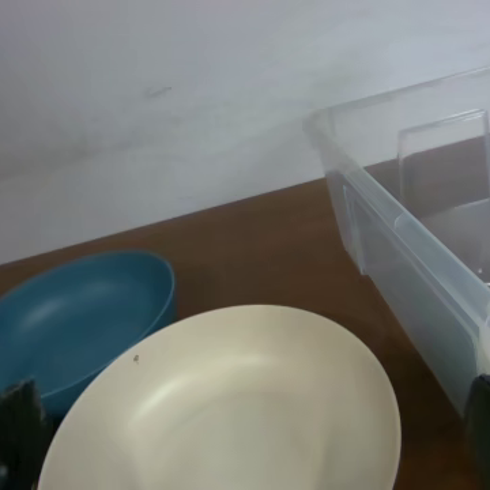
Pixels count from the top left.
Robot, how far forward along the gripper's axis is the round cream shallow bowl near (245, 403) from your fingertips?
16.3 cm
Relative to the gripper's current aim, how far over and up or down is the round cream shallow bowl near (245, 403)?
left 1.0 cm; down 16.7 cm
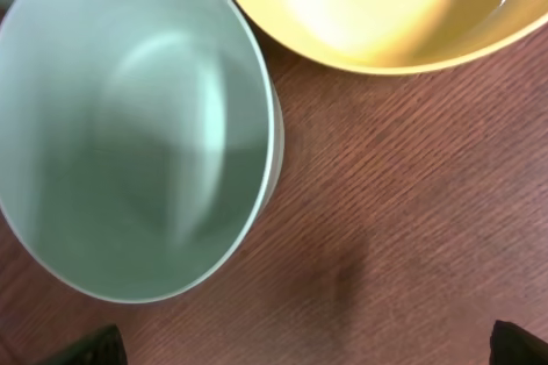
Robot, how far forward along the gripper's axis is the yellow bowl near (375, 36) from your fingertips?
8.9 cm
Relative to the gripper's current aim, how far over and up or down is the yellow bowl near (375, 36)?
right 3.0 cm; up 7.1 cm
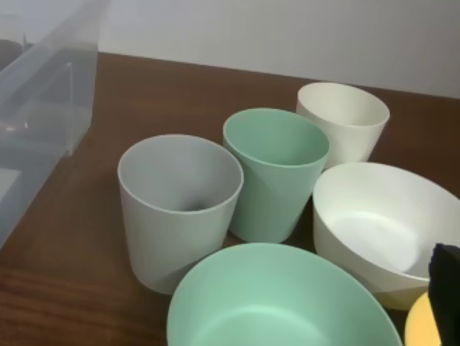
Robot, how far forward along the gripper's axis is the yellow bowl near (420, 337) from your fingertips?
9.1 cm
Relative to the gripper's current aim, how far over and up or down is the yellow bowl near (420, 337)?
right 11.8 cm; down 13.4 cm
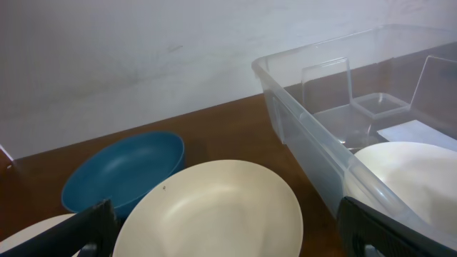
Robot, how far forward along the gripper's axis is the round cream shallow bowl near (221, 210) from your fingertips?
16.3 cm
